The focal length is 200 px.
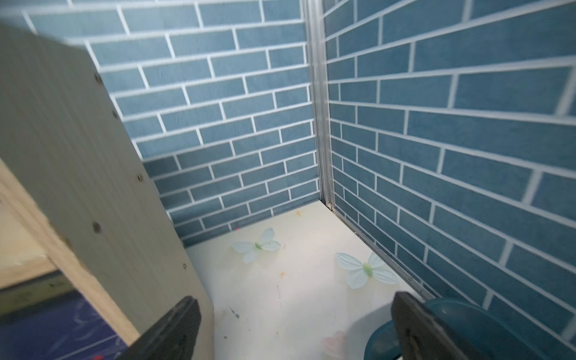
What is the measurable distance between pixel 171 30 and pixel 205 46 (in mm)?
61

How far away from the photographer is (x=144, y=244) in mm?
193

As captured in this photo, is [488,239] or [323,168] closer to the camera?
[488,239]

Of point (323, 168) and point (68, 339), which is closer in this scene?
point (68, 339)

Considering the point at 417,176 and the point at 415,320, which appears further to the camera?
the point at 417,176

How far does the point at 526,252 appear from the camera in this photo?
8.88 inches

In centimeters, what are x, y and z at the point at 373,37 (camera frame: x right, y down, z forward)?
(14.3, -23.7, 34.7)

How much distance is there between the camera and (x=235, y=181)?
1.703 ft

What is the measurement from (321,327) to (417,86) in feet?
1.195

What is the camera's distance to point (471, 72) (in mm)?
230

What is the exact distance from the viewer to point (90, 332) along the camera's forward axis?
0.615ft

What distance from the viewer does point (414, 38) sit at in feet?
0.924

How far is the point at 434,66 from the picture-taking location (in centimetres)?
26.6

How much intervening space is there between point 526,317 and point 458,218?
0.404 feet

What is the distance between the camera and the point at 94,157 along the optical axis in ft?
0.525

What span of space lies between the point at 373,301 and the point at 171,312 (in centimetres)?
33.8

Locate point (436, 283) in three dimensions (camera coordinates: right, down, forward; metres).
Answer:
(0.262, 0.164, 0.360)
